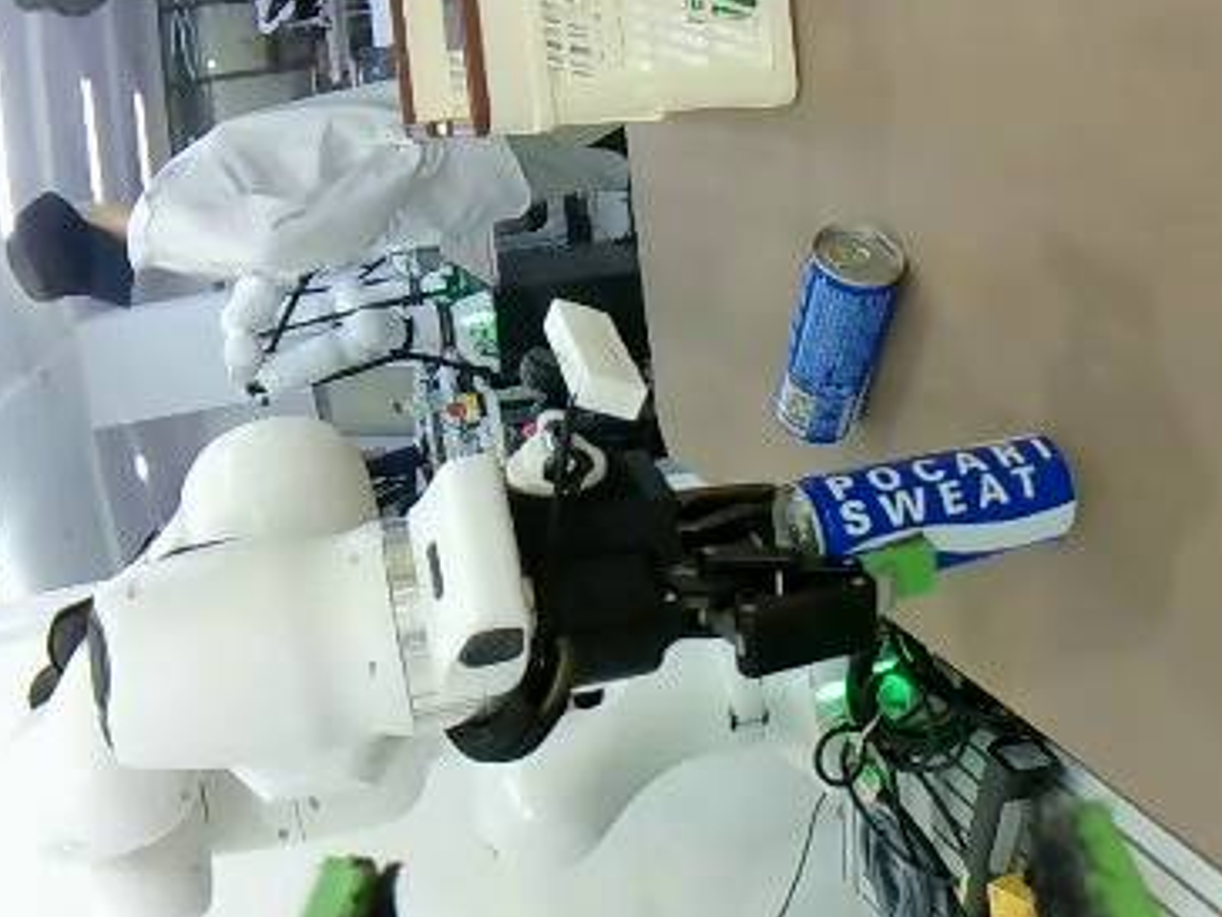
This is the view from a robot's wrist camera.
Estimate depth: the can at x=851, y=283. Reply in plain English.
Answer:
The can at x=851, y=283 has a depth from the camera of 627 millimetres.
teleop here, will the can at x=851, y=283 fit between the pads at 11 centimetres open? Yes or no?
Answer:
yes
